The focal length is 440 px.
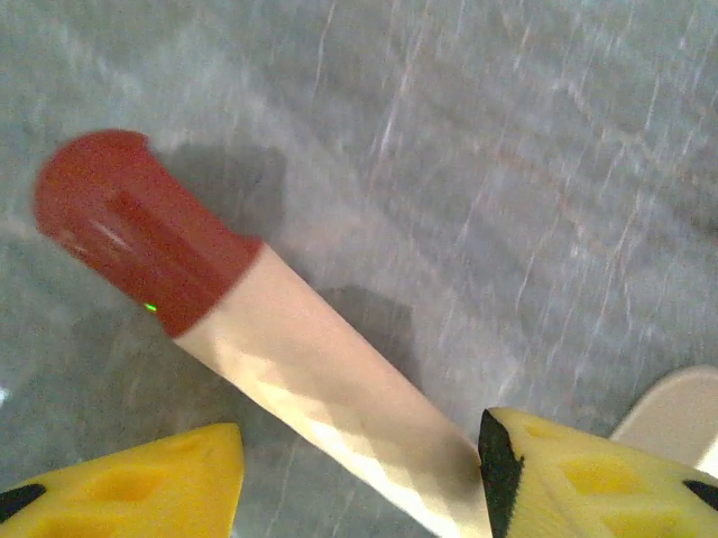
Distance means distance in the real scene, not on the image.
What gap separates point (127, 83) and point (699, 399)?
0.587 ft

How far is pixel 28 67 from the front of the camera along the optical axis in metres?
0.075

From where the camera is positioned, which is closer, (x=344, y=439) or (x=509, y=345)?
(x=344, y=439)

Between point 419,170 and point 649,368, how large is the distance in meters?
0.095

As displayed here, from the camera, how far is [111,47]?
78 mm

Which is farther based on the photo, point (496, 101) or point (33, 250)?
point (496, 101)

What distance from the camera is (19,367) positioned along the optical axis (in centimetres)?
8.1

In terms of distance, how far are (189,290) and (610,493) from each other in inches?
2.81

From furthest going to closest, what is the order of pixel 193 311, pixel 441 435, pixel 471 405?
pixel 471 405 > pixel 441 435 > pixel 193 311

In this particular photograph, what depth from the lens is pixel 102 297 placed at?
84 mm

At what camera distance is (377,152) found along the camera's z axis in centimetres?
9.6

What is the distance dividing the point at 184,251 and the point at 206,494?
0.043m

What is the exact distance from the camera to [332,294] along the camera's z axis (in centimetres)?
9.7

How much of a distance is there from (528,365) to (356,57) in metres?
0.087

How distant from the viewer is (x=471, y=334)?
0.110 meters

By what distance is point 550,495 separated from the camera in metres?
0.061

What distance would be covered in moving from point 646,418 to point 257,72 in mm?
145

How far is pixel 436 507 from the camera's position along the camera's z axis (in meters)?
0.088

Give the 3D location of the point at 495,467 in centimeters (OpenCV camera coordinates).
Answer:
(2.5, 3.5, 7.9)

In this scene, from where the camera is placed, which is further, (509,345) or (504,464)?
(509,345)

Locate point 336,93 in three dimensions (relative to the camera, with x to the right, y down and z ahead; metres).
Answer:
(-0.004, -0.037, 0.091)

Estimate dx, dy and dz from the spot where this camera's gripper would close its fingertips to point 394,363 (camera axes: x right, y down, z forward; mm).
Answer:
(8, -13, 11)

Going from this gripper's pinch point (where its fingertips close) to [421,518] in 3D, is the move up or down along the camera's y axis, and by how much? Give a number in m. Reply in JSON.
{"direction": "down", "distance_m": 0.017}

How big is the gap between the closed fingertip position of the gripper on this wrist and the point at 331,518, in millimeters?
29

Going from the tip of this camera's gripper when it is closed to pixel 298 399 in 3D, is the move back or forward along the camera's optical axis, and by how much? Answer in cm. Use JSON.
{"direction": "back", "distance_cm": 1.7}

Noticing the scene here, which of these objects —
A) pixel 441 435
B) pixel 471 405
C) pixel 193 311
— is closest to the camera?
pixel 193 311

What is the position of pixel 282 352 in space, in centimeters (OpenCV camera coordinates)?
(-1.2, 1.4, 7.4)
